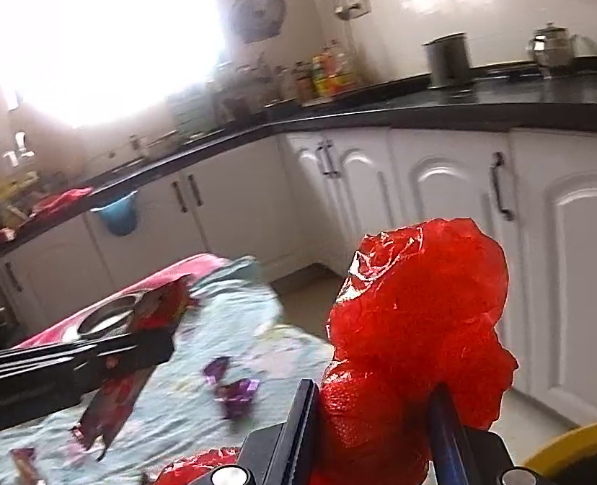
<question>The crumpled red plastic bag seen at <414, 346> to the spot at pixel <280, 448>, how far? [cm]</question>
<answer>roughly 4.5cm</answer>
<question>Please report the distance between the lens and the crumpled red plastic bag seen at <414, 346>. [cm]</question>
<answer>roughly 11.1cm</answer>
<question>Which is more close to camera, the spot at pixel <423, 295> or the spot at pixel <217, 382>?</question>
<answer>the spot at pixel <423, 295></answer>
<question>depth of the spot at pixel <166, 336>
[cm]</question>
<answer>roughly 22.2cm</answer>
